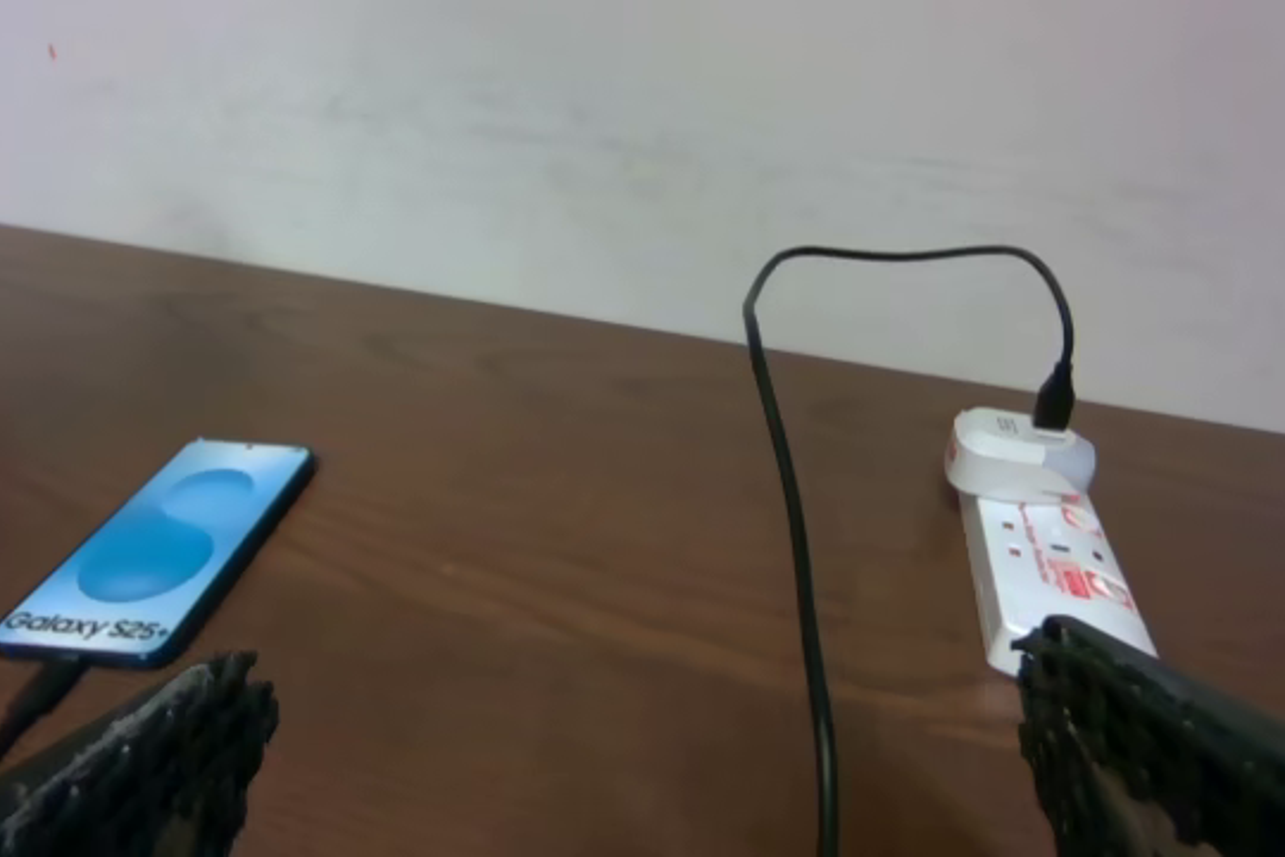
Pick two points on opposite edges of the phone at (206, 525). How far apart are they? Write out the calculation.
Real size ≈ 15.2 cm
Endpoints: (68, 656), (291, 446)
Apparent size = sqrt((291 - 68)^2 + (656 - 446)^2) = 306 px
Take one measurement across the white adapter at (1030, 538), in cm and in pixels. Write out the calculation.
Real size ≈ 6.9 cm
Endpoints: (968, 552), (1098, 524)
Apparent size = sqrt((1098 - 968)^2 + (552 - 524)^2) = 133 px
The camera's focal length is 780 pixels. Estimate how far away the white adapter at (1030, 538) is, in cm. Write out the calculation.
Distance = focal length * real size / apparent size = 780 * 6.9 / 133 = 40.5 cm
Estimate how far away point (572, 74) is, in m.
0.559
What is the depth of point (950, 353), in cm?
58.7
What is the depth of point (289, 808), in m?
0.259
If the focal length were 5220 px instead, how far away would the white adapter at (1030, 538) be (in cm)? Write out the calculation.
Distance = focal length * real size / apparent size = 5220 * 6.9 / 133 = 270.8 cm
